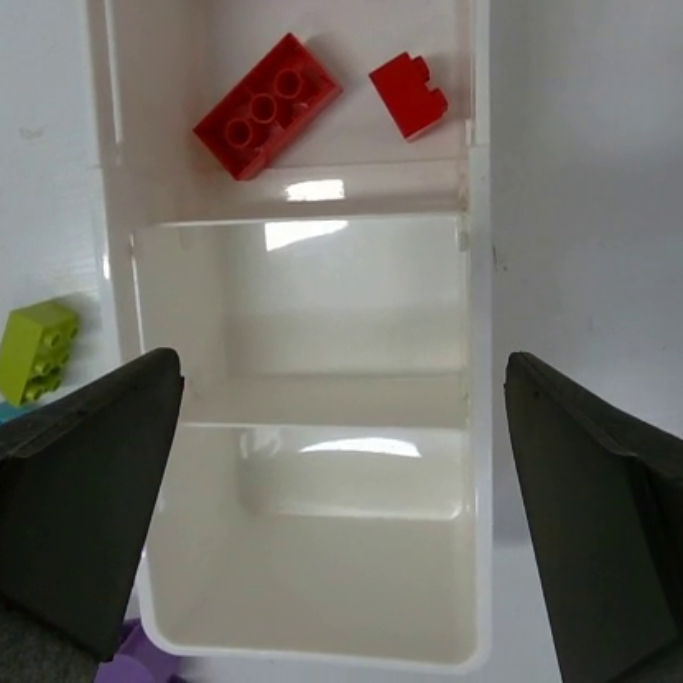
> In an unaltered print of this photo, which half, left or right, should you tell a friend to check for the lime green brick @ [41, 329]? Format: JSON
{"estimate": "left"}
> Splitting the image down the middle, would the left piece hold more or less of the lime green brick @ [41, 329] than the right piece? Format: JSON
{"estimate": "more"}
